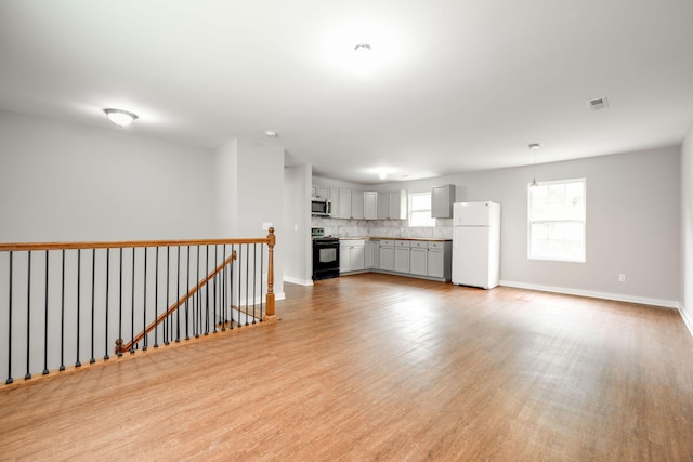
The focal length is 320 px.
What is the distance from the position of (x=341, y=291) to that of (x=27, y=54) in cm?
488

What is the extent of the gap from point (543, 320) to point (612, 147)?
2.98m

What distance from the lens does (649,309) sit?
4.69 m

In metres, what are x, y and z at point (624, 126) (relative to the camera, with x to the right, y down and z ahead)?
(3.42, -1.29, 3.88)

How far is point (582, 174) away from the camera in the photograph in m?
5.59

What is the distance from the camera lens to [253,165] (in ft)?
16.2

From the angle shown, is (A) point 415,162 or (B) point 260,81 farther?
(A) point 415,162

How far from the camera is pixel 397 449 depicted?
5.57ft

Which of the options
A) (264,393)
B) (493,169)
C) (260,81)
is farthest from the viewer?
(493,169)

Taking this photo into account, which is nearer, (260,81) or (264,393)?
(264,393)

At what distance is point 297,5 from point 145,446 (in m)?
2.65

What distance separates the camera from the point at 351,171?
7.11 m

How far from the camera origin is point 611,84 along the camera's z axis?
2.84 meters

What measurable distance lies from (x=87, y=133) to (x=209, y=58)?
304cm

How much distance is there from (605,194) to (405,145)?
358 cm

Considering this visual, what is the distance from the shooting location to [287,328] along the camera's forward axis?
12.3 ft

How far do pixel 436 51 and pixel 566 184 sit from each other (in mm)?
4867

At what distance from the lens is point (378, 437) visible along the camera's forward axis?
1.80 metres

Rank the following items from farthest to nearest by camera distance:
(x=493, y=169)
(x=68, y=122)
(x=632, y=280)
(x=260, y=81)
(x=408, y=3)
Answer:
1. (x=493, y=169)
2. (x=632, y=280)
3. (x=68, y=122)
4. (x=260, y=81)
5. (x=408, y=3)

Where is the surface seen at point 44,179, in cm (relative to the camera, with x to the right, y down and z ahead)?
(-381, -66, 398)

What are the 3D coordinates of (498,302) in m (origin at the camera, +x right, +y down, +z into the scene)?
(2.46, 1.16, 5.11)

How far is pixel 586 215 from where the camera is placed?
5.57 meters

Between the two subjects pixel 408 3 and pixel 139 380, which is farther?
pixel 139 380
